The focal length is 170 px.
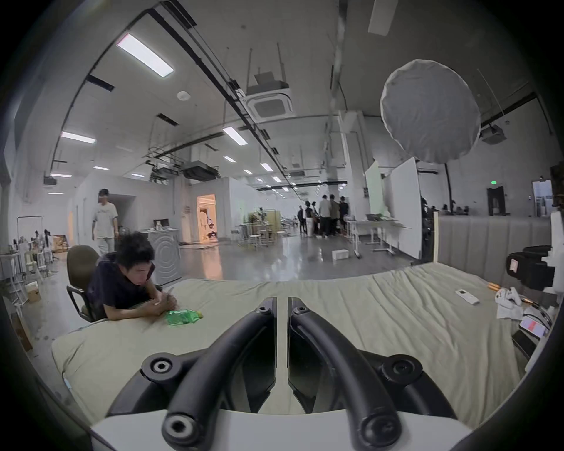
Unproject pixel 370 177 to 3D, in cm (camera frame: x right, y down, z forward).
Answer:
(248.5, -136.2, 417.3)

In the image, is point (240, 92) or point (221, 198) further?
point (221, 198)

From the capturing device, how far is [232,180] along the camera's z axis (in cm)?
738.3

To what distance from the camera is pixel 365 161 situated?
5.575 meters

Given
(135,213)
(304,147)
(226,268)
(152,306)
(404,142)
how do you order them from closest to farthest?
(152,306) < (404,142) < (226,268) < (135,213) < (304,147)

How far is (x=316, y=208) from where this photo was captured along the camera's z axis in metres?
7.437

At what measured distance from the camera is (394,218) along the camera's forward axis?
329.4 centimetres

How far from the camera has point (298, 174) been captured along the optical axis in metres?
8.010

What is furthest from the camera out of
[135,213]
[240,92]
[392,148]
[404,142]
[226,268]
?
[392,148]

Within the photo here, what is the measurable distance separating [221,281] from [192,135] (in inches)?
283.36

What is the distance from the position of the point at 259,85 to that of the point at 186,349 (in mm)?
3927

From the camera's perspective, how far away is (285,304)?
74.3 cm

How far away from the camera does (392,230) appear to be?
339.9 centimetres

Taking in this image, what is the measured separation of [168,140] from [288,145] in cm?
586.1

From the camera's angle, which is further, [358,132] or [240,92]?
[358,132]

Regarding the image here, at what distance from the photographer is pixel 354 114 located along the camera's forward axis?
3479 millimetres

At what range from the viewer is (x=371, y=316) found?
1.755 ft

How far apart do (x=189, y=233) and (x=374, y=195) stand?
300.21 inches

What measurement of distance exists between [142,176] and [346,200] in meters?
9.691

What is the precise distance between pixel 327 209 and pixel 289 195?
2.227 m

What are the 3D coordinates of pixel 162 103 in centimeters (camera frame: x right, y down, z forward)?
(-415.7, -424.5, 372.9)

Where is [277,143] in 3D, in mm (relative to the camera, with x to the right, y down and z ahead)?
(-254, -4126, 7700)

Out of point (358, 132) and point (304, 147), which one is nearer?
point (358, 132)
